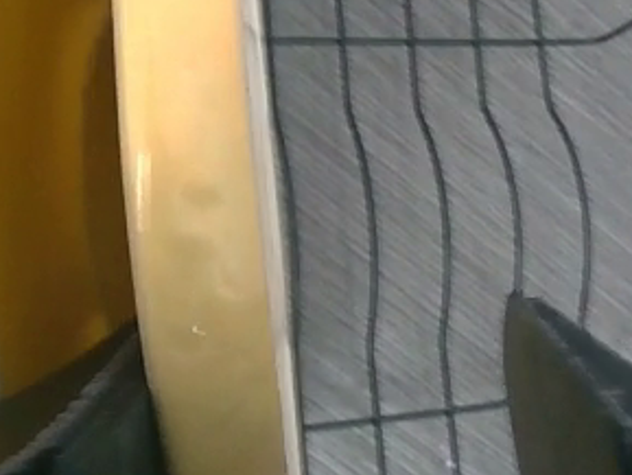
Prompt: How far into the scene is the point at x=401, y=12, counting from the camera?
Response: 0.332 m

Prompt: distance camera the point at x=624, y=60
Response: 0.355 m

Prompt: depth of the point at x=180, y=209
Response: 0.094 m

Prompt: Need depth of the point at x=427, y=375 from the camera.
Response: 0.315 m

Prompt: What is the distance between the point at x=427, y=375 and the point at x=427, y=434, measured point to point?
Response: 0.021 m

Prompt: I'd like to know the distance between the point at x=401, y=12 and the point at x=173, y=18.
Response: 0.252 m

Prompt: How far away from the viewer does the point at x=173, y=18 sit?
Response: 0.093 m

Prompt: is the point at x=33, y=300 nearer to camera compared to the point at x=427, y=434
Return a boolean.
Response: true

